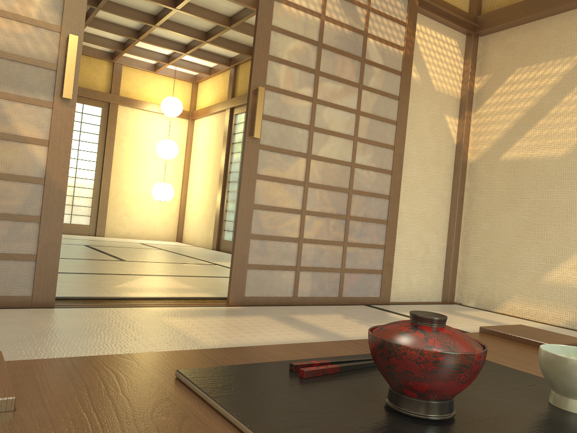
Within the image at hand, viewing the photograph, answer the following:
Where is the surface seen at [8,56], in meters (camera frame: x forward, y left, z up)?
(2.25, 1.26, 0.72)

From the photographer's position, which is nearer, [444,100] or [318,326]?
[318,326]

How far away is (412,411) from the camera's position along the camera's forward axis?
0.41 metres

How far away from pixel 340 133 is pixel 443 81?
1.27 metres

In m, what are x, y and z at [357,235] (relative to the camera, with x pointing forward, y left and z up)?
(3.46, -0.48, -0.13)

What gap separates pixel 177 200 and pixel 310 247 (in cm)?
619

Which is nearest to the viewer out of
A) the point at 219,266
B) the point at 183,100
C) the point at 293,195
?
the point at 293,195

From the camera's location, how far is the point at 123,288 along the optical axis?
3127 mm

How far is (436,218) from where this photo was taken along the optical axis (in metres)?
4.07

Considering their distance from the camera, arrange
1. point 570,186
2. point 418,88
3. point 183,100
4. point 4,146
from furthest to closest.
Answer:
point 183,100, point 418,88, point 570,186, point 4,146

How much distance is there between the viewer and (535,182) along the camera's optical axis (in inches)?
145

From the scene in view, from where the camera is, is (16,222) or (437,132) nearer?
(16,222)

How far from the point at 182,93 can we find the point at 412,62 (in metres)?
6.12

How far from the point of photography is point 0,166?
225cm

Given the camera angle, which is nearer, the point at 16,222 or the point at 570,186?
the point at 16,222

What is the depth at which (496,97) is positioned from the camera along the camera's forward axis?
400 cm

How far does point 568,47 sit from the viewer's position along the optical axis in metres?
3.56

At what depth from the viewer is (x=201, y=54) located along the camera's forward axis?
762 cm

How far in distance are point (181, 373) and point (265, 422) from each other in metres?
0.13

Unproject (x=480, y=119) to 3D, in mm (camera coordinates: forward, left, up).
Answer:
(4112, -1579, 800)

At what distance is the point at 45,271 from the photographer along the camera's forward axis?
2.36 metres

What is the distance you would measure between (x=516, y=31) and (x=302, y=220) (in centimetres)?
236

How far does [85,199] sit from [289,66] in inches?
240
